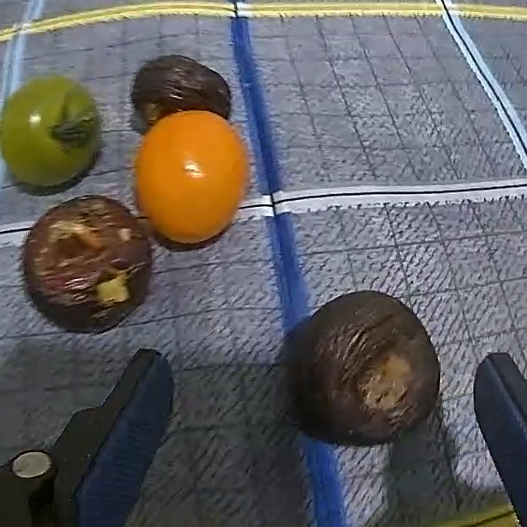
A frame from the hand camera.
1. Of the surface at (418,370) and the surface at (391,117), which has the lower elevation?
surface at (391,117)
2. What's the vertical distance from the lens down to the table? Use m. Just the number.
0.143
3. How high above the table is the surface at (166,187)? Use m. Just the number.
0.025
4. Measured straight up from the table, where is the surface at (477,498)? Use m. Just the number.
0.000
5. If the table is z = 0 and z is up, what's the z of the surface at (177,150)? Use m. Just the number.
0.029
